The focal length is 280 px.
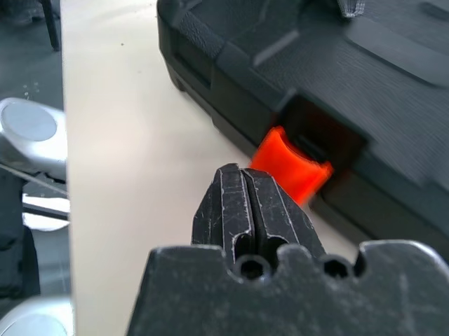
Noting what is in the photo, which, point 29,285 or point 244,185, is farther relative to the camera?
point 29,285

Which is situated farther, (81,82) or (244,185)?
(81,82)

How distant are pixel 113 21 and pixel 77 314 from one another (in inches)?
8.55

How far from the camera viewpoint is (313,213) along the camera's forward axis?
0.15 m

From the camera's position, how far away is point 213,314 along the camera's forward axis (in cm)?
4.2

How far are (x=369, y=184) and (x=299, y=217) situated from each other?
0.183 ft

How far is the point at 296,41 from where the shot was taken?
0.13 metres

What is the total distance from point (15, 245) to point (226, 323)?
35.3cm

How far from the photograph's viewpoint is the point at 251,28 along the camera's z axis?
0.453ft

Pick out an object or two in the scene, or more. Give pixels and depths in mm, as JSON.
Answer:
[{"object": "orange latch", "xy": [292, 168], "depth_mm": 117}]

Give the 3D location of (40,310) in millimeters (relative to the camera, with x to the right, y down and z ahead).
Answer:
(-171, 138, 256)

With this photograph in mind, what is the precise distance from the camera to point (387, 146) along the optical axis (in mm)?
107

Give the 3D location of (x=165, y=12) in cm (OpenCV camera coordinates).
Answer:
(-3.1, -8.3, 15.0)

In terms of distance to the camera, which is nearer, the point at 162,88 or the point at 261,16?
the point at 261,16

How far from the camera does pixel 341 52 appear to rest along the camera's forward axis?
13.1cm

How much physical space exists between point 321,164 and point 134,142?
0.11m

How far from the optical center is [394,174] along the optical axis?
0.10 metres

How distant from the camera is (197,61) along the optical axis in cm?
14.6
